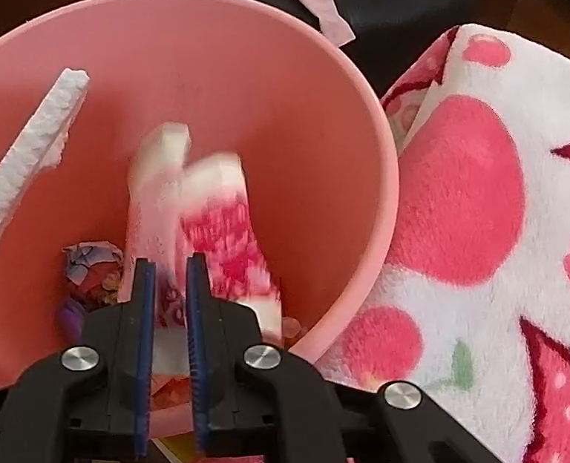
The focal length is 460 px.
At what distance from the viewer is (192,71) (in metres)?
0.252

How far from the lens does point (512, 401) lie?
0.156 meters

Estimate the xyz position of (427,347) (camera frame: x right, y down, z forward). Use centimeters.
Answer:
(5.4, 4.4, 16.1)

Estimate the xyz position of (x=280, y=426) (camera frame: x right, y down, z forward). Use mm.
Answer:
(1, 32, 71)

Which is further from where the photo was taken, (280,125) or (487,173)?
(280,125)

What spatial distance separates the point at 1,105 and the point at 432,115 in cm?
23.3

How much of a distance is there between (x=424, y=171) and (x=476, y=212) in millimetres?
30

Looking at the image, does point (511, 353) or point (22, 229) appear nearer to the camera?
point (511, 353)

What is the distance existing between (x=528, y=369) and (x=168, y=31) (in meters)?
0.246

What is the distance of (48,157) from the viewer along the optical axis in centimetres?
15.2

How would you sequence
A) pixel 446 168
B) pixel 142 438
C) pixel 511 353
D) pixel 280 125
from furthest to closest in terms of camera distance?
pixel 280 125 > pixel 446 168 > pixel 511 353 > pixel 142 438

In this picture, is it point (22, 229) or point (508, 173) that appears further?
point (22, 229)

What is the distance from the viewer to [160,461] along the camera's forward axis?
52.3 centimetres

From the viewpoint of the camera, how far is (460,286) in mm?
173

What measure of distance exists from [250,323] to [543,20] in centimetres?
143.7

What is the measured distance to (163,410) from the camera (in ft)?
0.394

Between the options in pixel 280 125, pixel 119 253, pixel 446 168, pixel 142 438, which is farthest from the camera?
pixel 119 253

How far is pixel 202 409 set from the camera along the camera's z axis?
0.255 ft

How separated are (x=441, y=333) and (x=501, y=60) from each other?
15.6 centimetres

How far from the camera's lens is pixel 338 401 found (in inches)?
3.38

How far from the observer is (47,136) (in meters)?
0.146

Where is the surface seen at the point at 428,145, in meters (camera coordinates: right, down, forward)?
(0.069, -0.037, 0.207)

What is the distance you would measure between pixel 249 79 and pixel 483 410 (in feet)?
0.662
